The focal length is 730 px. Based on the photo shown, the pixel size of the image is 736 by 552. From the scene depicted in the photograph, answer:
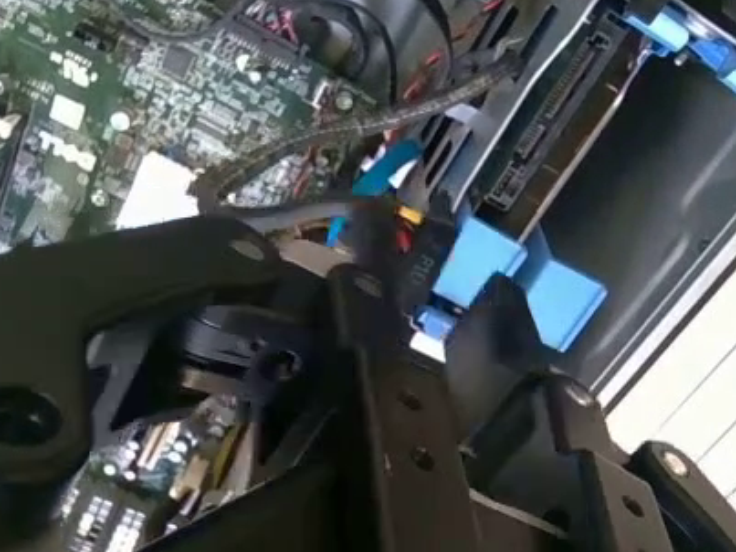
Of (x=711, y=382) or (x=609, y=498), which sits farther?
(x=711, y=382)

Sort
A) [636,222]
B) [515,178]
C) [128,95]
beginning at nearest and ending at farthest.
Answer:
[515,178] < [636,222] < [128,95]

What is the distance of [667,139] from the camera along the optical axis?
0.255 meters

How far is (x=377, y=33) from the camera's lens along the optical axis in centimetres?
32.1

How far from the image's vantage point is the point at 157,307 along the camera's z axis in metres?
0.094

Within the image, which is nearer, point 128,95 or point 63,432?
point 63,432

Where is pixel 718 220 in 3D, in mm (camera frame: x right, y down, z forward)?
(104, -17, 210)

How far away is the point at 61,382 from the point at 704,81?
24.1 cm

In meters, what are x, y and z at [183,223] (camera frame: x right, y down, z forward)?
(-0.028, -0.008, 0.111)

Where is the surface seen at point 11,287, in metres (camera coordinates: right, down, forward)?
(-0.040, 0.001, 0.084)

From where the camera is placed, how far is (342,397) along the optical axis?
0.095 metres

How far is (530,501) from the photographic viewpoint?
0.348 ft

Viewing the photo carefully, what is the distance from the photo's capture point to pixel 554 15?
0.656 ft

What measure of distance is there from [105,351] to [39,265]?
0.042ft

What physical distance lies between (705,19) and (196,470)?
0.352m

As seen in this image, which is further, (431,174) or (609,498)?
(431,174)

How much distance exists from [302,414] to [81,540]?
0.367 meters

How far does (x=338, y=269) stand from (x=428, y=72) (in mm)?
175

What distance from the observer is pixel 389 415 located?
0.088 m

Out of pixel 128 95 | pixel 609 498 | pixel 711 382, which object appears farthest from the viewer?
pixel 711 382

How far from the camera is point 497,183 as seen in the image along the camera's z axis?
0.207 m

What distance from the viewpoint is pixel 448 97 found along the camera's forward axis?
8.03 inches
